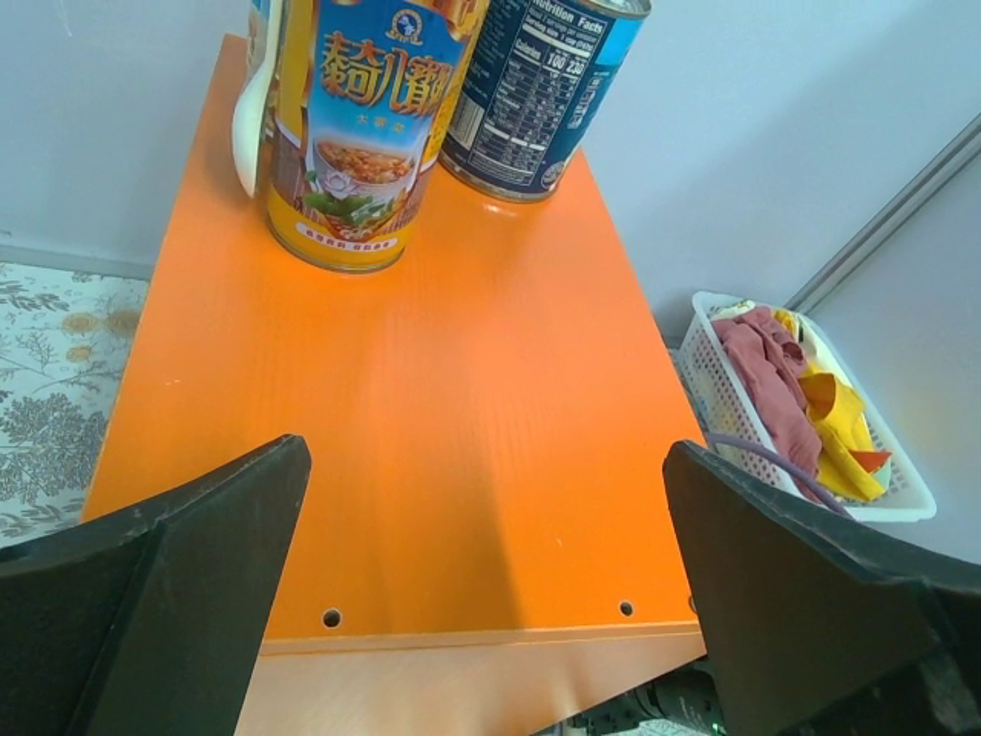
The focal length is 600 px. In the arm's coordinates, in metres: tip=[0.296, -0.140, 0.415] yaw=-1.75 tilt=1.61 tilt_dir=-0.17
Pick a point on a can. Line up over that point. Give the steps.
Can: at (549, 54)
Spot straight below the gripper: (411, 552)
Error right in the picture ~ 0.022 m
Error up in the picture ~ 0.212 m
Picture right, in the arm's axes = (cos(yaw), sin(yaw)) = (cos(-1.75), sin(-1.75)) = (-0.178, -0.984)
Picture up, in the arm's axes = (-sin(yaw), cos(yaw)) = (0.984, -0.178)
Move = error right * picture right + error up * picture up = 0.022 * (-0.178, -0.984) + 0.212 * (0.984, -0.178) = (0.205, -0.059) m
Goal = tip + move = (0.296, -0.140) + (0.205, -0.059) = (0.501, -0.199) m
Distance to move = sqrt(0.205**2 + (-0.059)**2) = 0.213 m
Lined up before the move (within 0.02 m)? 0.213 >= 0.02, so no
